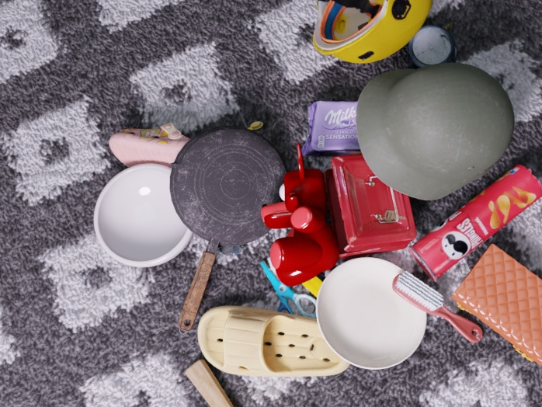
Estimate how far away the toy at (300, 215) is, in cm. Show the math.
Opposite edges: (297, 143), (325, 271)
True size across the line of sight ≈ 20.9 cm
Size in the image = √((325 - 297)² + (271 - 143)²) = 131 px
Focal length ≈ 710 px
Depth = focal length × true size / size in the image = 710 × 20.9 / 131 = 113.3 cm
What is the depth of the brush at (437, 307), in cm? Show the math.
Opposite edges: (394, 277), (482, 336)
True size across the line of sight ≈ 17.0 cm
Size in the image = √((482 - 394)² + (336 - 277)²) = 106 px
Depth = focal length × true size / size in the image = 710 × 17.0 / 106 = 113.9 cm
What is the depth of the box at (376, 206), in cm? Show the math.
Opposite edges: (359, 154), (375, 253)
True size across the line of sight ≈ 16.6 cm
Size in the image = √((375 - 359)² + (253 - 154)²) = 100 px
Depth = focal length × true size / size in the image = 710 × 16.6 / 100 = 117.9 cm
